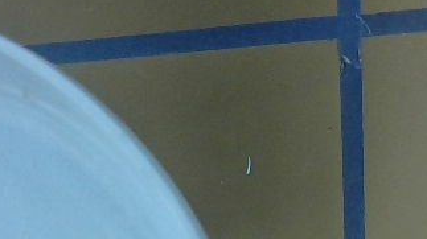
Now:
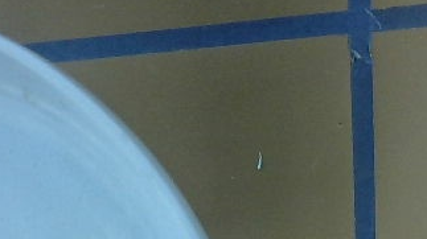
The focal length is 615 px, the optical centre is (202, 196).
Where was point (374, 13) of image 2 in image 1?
[364, 18]
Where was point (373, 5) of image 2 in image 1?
[362, 11]
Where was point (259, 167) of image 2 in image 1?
[248, 171]
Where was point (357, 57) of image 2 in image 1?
[347, 62]
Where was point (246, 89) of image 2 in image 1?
[236, 92]
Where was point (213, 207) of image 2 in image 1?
[202, 211]
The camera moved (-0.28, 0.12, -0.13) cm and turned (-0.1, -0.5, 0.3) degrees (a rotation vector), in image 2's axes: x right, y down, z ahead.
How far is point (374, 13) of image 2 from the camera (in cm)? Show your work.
Same point in image 1: (364, 18)
Lens distortion: small
Corrected for the turn = (364, 18) rotated by (0.1, 0.5, -0.3) degrees = (369, 16)
Parallax in x = 369 − 374 = -5 px, too small to triangulate
Estimated depth ≈ 27.2 cm
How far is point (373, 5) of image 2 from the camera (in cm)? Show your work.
Same point in image 1: (362, 11)
Lens distortion: small
Corrected for the turn = (362, 11) rotated by (0.1, 0.5, -0.3) degrees = (367, 9)
Parallax in x = 367 − 373 = -6 px, too small to triangulate
Estimated depth ≈ 27.1 cm
